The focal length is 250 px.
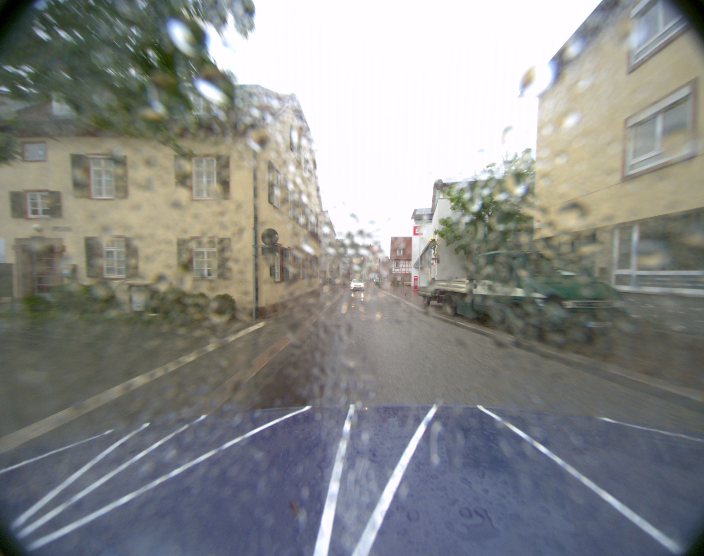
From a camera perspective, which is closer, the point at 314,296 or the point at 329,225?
the point at 314,296

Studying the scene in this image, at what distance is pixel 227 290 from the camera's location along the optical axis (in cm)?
893

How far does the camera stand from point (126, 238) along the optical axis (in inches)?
355

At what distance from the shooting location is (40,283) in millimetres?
10210

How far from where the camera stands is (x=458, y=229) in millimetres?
17239

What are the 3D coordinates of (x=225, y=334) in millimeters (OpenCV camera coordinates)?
(-3752, 1556, 7221)

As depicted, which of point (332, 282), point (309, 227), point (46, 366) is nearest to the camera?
point (46, 366)

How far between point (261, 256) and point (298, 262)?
16.1 feet

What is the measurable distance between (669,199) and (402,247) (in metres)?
45.2

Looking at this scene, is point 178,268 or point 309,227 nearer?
point 178,268

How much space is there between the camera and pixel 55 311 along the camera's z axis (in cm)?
821

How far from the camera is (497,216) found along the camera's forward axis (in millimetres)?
16385

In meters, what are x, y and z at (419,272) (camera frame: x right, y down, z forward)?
(7.42, -0.97, 27.66)

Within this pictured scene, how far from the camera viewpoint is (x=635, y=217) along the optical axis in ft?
24.2

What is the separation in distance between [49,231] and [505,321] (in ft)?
51.4

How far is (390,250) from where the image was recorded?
5261cm

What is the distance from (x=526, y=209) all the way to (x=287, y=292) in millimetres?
19534

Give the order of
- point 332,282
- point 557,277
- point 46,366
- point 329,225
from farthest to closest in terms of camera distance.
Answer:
point 329,225
point 332,282
point 557,277
point 46,366

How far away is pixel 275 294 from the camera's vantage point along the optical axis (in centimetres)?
1007

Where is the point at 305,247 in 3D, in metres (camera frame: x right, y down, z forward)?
(-2.96, -2.06, 15.31)

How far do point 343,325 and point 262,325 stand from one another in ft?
9.28

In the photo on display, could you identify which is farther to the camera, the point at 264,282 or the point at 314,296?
the point at 314,296

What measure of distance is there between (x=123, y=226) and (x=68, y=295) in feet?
9.13
